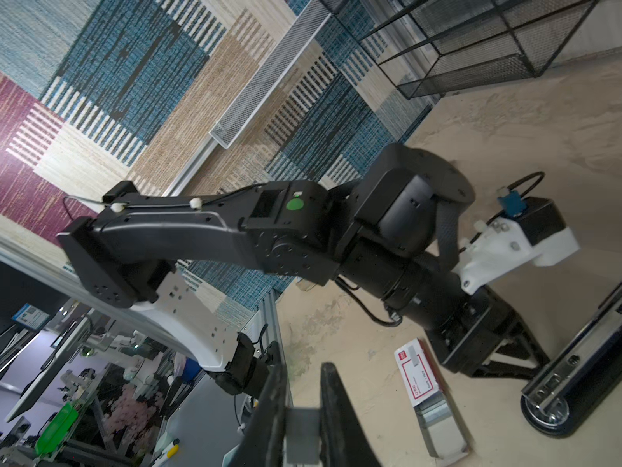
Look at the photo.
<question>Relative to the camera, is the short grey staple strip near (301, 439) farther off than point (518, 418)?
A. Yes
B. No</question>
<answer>B.</answer>
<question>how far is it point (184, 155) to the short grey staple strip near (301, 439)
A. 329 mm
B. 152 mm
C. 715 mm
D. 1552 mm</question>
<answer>C.</answer>
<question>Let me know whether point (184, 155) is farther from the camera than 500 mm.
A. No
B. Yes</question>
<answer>B.</answer>
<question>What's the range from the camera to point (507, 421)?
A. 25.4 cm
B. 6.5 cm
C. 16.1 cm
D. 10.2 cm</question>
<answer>A.</answer>
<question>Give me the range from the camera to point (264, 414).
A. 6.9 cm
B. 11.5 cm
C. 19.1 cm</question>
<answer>A.</answer>
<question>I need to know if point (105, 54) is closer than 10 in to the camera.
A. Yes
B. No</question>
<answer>B.</answer>
